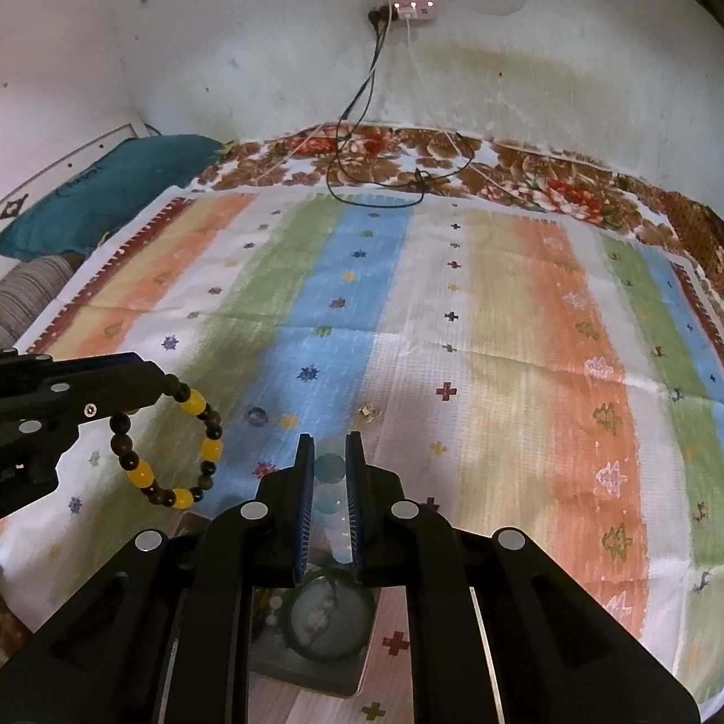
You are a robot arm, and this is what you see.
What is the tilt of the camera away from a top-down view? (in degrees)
40
